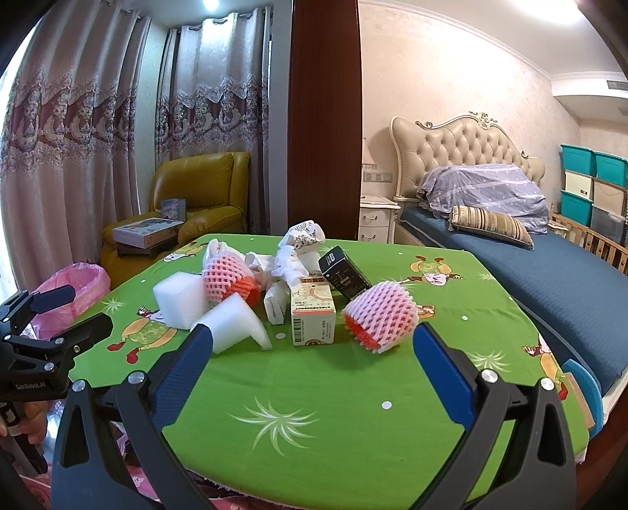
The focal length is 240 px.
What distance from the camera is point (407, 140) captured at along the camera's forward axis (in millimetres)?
1725

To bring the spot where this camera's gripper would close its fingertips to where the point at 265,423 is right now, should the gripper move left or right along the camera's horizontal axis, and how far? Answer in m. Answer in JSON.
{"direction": "left", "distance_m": 0.046}

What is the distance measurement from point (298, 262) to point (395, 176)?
1.902 metres

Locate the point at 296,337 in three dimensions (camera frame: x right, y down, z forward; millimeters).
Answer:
(-21, 94, 279)

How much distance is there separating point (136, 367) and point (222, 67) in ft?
7.228

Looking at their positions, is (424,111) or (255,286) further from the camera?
(424,111)

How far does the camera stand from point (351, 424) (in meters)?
0.184

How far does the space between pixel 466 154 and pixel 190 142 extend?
2.466m

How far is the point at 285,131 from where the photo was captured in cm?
151.5

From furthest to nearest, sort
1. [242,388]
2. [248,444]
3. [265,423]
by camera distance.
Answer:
[242,388], [265,423], [248,444]

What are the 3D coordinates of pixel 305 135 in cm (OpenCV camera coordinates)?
(-3.1, -44.3, 79.5)

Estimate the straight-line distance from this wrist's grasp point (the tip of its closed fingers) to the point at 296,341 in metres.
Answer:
0.167

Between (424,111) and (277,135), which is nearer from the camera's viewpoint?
(277,135)

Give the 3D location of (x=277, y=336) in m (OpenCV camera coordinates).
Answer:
(-0.048, 0.101, 0.303)

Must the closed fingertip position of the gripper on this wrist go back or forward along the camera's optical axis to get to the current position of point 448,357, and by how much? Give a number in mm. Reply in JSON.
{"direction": "back", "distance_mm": 51}

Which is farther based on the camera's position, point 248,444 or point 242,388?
point 242,388

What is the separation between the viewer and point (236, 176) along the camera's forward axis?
1.612 meters

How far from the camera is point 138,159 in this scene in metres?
1.441

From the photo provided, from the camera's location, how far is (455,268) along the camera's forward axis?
1.575 feet

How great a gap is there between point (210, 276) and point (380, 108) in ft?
6.739

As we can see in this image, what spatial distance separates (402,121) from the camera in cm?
169.9

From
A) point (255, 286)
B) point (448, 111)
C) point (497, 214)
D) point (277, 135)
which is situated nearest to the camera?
point (255, 286)

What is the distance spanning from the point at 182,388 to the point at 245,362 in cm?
19.9

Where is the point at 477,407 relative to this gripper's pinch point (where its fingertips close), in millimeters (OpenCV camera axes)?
(53, 13, -74)

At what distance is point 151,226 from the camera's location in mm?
1170

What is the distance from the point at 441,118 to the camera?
171.4 centimetres

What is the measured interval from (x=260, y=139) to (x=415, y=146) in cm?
126.5
